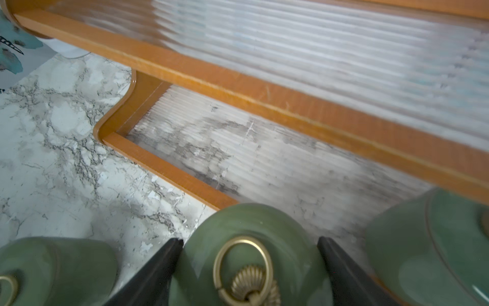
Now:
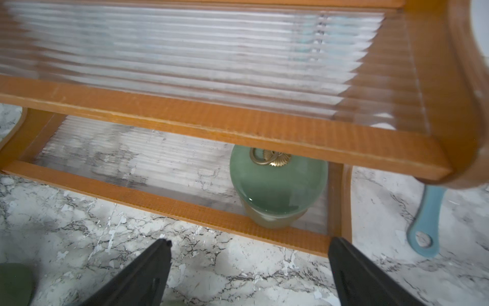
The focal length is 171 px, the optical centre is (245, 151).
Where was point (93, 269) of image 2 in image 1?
hidden
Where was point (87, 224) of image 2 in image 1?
[173, 220]
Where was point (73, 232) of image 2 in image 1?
[159, 225]
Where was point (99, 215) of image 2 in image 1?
[186, 214]
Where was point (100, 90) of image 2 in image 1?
[328, 102]
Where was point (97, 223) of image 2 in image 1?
[183, 222]
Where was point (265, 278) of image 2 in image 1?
out of view
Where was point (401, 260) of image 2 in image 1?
out of view
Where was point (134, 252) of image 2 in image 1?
hidden
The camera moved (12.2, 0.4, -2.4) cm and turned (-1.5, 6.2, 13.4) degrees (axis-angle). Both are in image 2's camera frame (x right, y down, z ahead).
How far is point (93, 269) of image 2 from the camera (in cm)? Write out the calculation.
In image 1: hidden, so can't triangulate
Estimated depth ≈ 21.1 cm
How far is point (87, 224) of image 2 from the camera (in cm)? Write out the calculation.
In image 1: (173, 220)
Lens distortion: small, but non-square pixels can throw off triangulation
Estimated depth ≈ 23.4 cm
